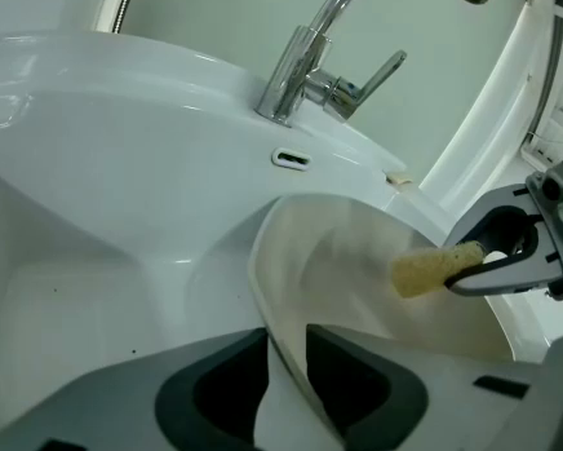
Question: How much extra distance from the camera does point x=408, y=85 have compared with point x=158, y=313, in centimeters?
Answer: Close to 37.2 cm.

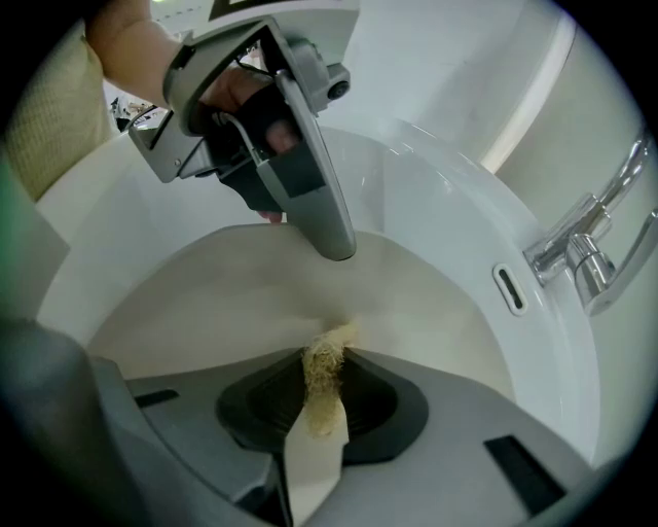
Question: How much extra distance from the camera does point x=416, y=143 have compared with point x=407, y=351, in centimeters?
Answer: Close to 9.8 cm.

